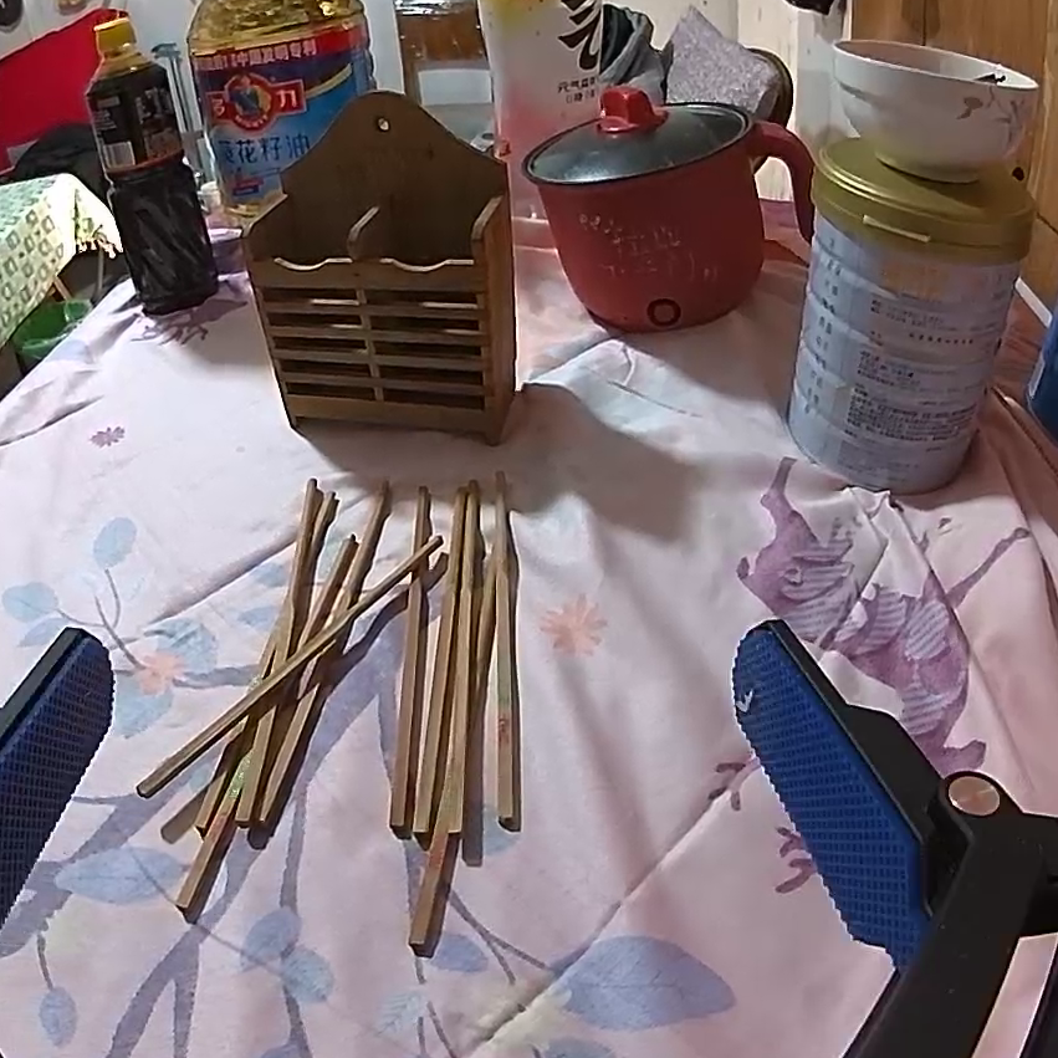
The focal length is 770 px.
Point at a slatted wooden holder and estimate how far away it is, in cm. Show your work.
Location: (357, 313)
Endpoints: (372, 95), (385, 424)
Size in pixels = √((385 − 372)² + (424 − 95)²) = 329 px
Real size ≈ 18.9 cm
Distance = focal length × real size ÷ size in pixels = 770 × 18.9 ÷ 329 = 44.2 cm
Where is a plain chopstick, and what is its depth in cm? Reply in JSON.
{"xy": [267, 689], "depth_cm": 33.0}
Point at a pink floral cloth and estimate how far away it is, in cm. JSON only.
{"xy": [647, 981], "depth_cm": 20.6}
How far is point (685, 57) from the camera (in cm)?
116.3
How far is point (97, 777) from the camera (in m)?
0.297
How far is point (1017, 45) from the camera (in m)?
0.524
